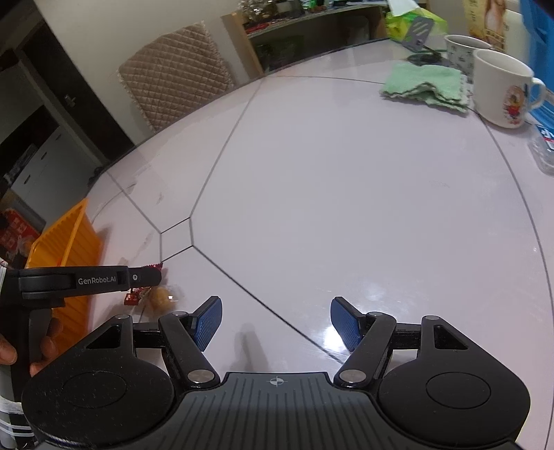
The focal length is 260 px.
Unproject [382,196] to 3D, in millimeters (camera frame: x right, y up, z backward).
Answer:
(95, 40, -219)

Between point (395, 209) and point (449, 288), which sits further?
point (395, 209)

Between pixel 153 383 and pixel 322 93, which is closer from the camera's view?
pixel 153 383

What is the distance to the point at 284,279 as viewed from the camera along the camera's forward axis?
0.208 m

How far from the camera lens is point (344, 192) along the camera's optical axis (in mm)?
237

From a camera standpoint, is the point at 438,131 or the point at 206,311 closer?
the point at 206,311

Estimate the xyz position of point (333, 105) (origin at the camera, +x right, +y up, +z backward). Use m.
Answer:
(0.081, 0.191, -0.329)

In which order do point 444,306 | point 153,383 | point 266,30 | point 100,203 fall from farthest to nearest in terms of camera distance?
point 266,30 → point 100,203 → point 444,306 → point 153,383

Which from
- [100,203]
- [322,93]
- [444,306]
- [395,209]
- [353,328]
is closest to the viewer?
[353,328]

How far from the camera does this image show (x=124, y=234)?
1.074ft

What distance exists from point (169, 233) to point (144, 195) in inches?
4.90

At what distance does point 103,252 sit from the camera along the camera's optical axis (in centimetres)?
32.8

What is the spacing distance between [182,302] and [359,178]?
20.8 cm

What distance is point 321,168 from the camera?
264 mm

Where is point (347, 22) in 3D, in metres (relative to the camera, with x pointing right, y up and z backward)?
(0.338, 1.053, -0.888)

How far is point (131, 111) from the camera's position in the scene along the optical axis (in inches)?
43.19

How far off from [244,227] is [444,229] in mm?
185

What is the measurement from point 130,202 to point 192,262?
0.215 metres

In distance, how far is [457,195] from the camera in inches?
7.51

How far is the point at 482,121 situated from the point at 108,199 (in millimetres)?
623

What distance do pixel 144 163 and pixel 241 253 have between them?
33.8 centimetres

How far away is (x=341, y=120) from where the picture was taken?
30.2 cm

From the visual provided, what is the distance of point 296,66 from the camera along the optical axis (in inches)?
18.69
